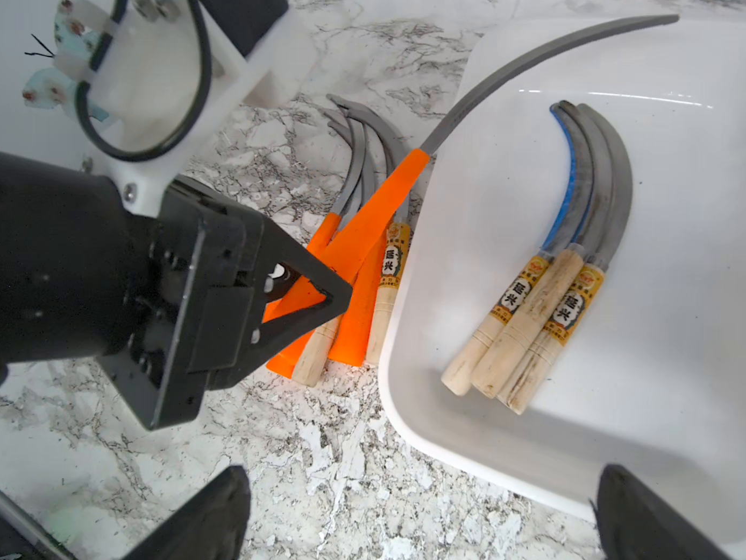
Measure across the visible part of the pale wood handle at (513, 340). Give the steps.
Real span ≈ 12.9 cm
Opposite edges: (479, 389), (577, 253)
Apparent span = √((577 − 479)² + (389 − 253)²) = 168 px
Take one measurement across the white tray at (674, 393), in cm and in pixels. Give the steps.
Real span ≈ 35.6 cm
Opposite edges: (569, 512), (693, 20)
Apparent span = √((693 − 569)² + (512 − 20)²) = 507 px
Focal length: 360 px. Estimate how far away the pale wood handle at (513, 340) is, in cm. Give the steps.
Distance from the camera = focal length × real span / apparent span = 360 × 12.9 / 168 = 27.6 cm
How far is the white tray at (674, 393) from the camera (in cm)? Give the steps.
Distance from the camera = focal length × real span / apparent span = 360 × 35.6 / 507 = 25.3 cm
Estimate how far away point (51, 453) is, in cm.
38.6
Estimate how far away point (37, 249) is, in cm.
8.3
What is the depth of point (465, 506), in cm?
28.6
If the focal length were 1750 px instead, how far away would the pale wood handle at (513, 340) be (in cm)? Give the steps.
Distance from the camera = focal length × real span / apparent span = 1750 × 12.9 / 168 = 134.4 cm
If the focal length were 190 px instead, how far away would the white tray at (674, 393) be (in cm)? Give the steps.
Distance from the camera = focal length × real span / apparent span = 190 × 35.6 / 507 = 13.3 cm
